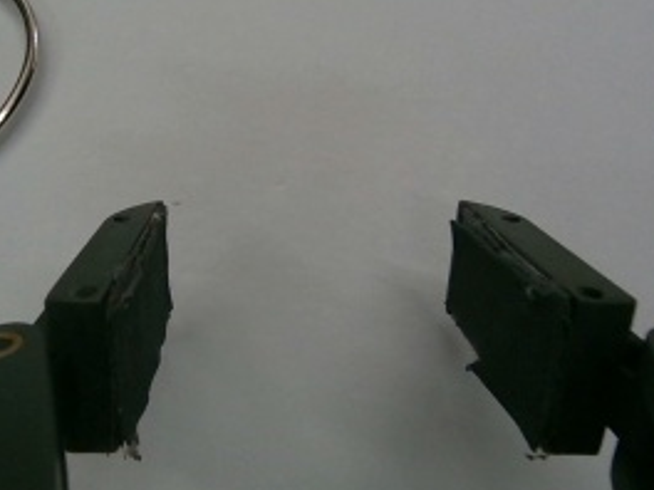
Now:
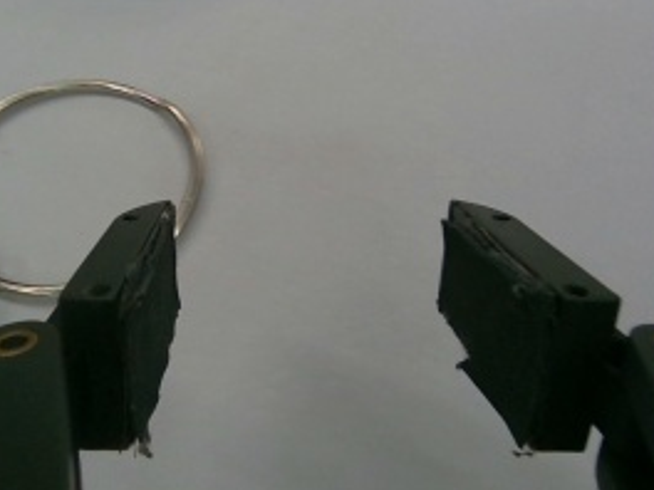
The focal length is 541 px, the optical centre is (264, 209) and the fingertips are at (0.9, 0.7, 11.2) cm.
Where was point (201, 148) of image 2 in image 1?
[40, 29]
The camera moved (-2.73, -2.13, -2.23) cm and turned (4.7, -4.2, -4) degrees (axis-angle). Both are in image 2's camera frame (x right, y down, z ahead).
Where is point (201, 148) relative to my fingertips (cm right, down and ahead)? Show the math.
Same point in image 1: (40, 29)
Lens distortion: small
With the camera's turn undone = (40, 29) rotated by (-4.7, 4.2, 4) degrees = (101, 68)
Shift in x = 101 - 201 = -100 px
Pixels from centre = 101 - 264 = -163 px
Depth = (focal length × move right - pixels from centre × move ahead) / shift = (541 × (-2.73) - (-163) × (-2.23)) / (-100) = (-1476.93 - 363.49) / (-100) = -1840.42 / (-100) = 18.4 cm
Right of the camera = (x - centre x) × depth / focal length = (201 - 264) × 18.4 / 541 = -2.1 cm
Down from the camera = (y - centre y) × depth / focal length = (148 - 209) × 18.4 / 541 = -2.1 cm
From the fingertips = (right, down, depth) - fingertips = (-2.1, -2.1, 18.4) - (0.9, 0.7, 11.2) = (-3.0, -2.8, 7.2) cm
Between the fingers? no
